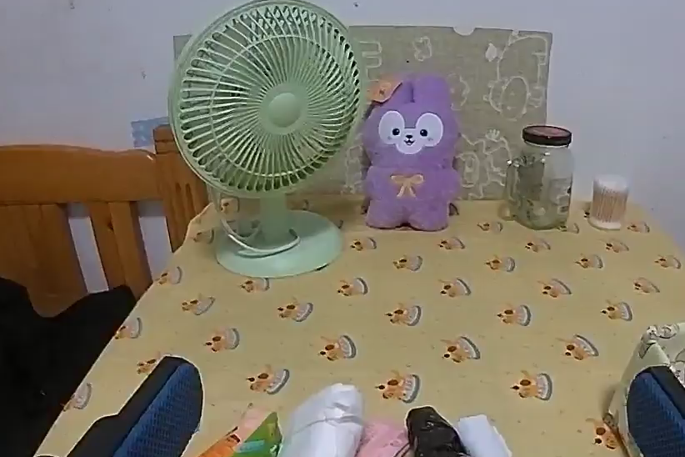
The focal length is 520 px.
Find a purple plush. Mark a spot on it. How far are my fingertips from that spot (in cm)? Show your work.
Where the fingertips would meet: pixel (411, 349), depth ≈ 13.1 cm
Purple plush: pixel (411, 157), depth ≈ 71.1 cm
Ahead = object depth - fingertip depth = 71.1 - 13.1 = 58.0 cm
Right of the fingertips ≈ -0.1 cm
Down from the fingertips ≈ -11.6 cm
Distance = √(ahead² + right² + down²) = √(58.0² + (-0.1)² + (-11.6)²) = 59.1 cm
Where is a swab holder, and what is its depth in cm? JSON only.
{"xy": [609, 202], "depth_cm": 73.3}
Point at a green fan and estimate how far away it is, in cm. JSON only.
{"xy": [268, 150], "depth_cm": 51.1}
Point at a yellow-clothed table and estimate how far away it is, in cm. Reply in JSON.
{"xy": [456, 299], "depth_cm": 56.7}
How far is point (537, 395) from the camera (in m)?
0.42
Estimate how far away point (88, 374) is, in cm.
41.0
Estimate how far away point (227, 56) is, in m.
0.46
